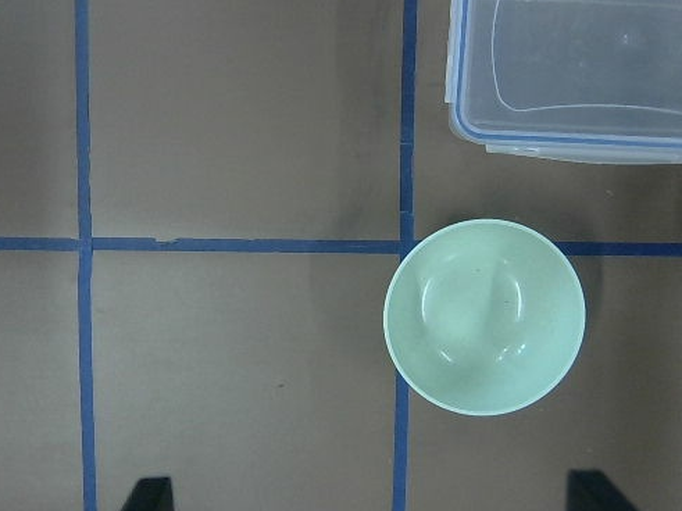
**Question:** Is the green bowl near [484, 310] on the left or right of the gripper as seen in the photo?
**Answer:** right

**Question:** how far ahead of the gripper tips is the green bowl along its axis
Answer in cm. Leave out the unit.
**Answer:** 31.8

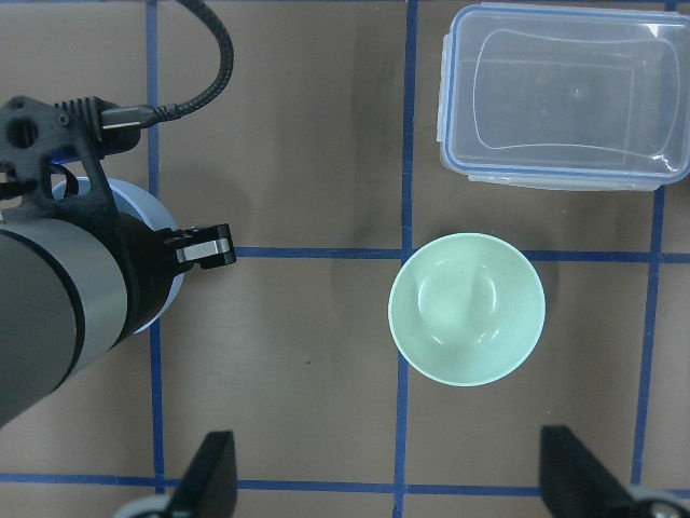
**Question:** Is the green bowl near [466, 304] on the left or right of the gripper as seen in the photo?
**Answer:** right

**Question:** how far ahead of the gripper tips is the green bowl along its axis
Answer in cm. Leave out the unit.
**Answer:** 31.6

